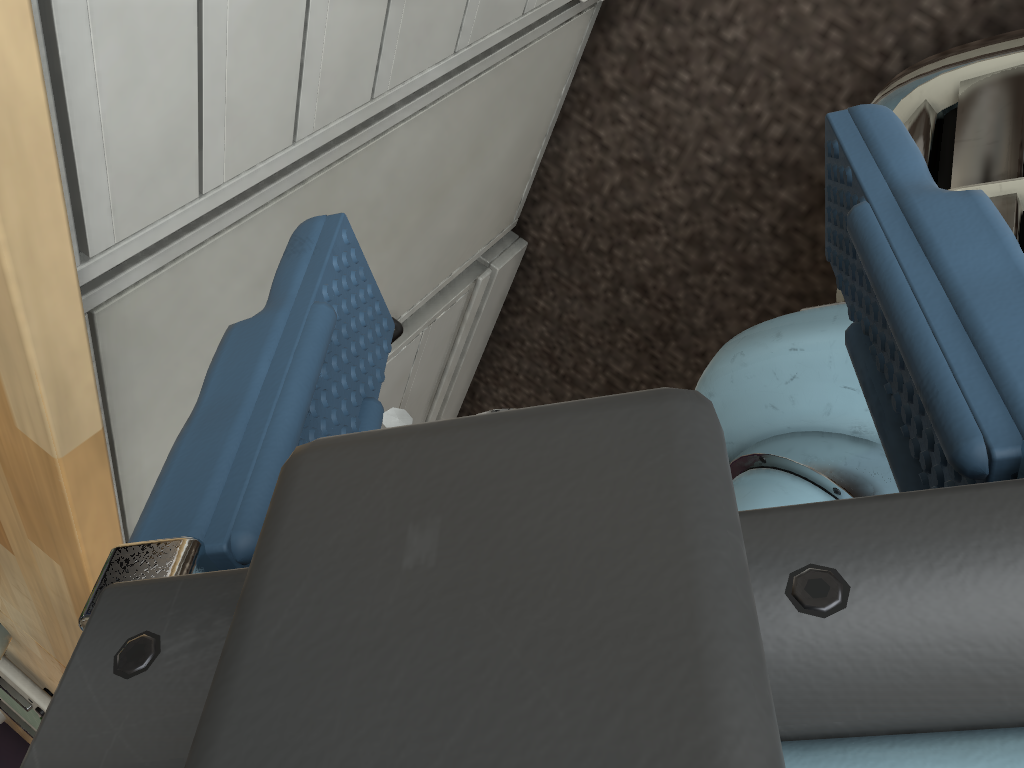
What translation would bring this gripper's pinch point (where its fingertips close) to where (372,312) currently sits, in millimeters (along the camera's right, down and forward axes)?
(-40, 15, 3)

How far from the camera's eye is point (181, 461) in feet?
0.370

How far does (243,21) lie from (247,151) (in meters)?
0.093

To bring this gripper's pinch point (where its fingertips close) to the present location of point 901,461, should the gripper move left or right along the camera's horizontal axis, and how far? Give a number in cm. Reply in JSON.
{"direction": "right", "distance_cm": 3.8}

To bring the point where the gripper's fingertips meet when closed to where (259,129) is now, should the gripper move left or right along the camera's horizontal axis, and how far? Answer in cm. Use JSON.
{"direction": "left", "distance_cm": 17.2}

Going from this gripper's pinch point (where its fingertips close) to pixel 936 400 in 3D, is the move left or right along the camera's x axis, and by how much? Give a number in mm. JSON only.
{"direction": "right", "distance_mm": 32}

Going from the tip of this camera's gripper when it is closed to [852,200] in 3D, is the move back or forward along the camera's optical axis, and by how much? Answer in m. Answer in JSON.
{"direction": "back", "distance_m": 0.031}

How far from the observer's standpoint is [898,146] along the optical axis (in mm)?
124

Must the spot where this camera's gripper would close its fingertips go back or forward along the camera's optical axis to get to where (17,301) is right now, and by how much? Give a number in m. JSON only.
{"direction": "forward", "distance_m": 0.272}

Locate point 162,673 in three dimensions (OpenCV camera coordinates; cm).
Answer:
(-3.2, 2.6, 7.6)

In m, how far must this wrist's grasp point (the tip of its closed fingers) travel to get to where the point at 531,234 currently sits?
1.073

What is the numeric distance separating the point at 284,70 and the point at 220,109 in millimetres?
52

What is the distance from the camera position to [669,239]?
3.571 feet

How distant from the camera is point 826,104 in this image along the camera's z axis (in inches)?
34.81

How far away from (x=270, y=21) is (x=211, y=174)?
0.099 meters

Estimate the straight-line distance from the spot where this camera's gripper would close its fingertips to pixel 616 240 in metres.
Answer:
1.002

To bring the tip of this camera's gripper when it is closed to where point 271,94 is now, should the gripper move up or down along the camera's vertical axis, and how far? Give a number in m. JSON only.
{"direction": "up", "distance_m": 0.150}

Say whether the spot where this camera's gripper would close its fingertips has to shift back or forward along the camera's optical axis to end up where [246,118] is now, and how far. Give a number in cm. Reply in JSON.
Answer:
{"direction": "forward", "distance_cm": 35.7}

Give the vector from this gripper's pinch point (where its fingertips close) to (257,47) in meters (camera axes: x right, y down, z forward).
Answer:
(-0.159, -0.164, 0.326)

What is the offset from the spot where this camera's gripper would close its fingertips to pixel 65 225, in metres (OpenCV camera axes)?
(-0.237, -0.051, 0.266)
